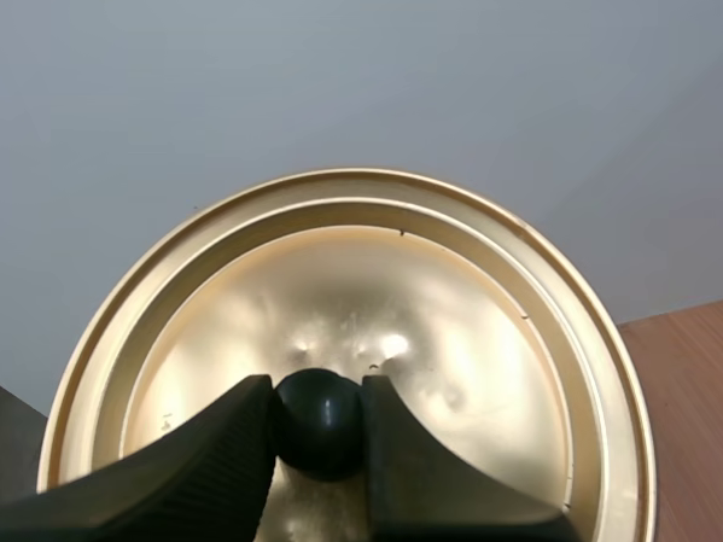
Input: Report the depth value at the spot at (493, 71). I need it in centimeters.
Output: roughly 32.9 centimeters
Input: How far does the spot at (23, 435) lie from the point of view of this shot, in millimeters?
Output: roughly 1727 millimeters
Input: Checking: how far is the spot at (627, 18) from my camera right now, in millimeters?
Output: roughly 312 millimeters
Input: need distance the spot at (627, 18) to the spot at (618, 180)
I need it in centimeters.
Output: roughly 13.1 centimeters
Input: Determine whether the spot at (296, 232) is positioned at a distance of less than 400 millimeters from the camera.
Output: yes
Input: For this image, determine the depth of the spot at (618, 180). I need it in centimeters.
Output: roughly 39.4 centimeters
